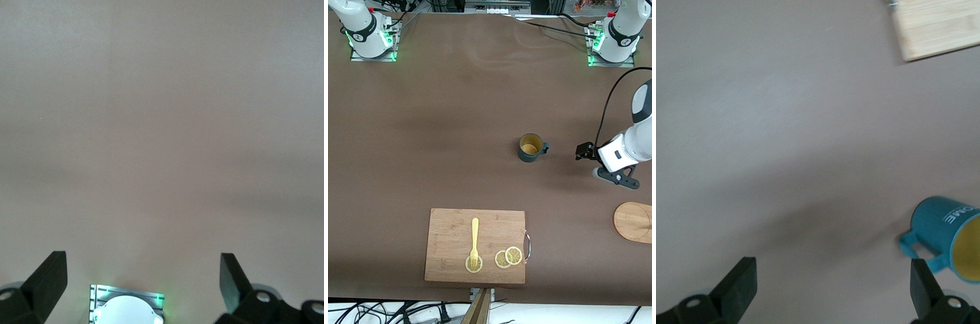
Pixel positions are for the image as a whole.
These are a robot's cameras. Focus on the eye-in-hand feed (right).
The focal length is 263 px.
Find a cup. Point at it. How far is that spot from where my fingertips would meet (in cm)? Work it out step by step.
Where the fingertips would meet: pixel (834, 263), depth: about 16.4 cm
Cup: pixel (957, 233), depth: about 27.8 cm
Ahead = object depth - fingertip depth = 27.8 - 16.4 = 11.4 cm
Right of the fingertips: about 12.4 cm
Down from the fingertips: about 1.2 cm
Total distance = sqrt(ahead^2 + right^2 + down^2) = sqrt(11.4^2 + 12.4^2 + 1.2^2) = 16.9 cm
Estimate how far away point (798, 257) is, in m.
0.325
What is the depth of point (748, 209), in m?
0.303
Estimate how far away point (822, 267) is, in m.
0.335
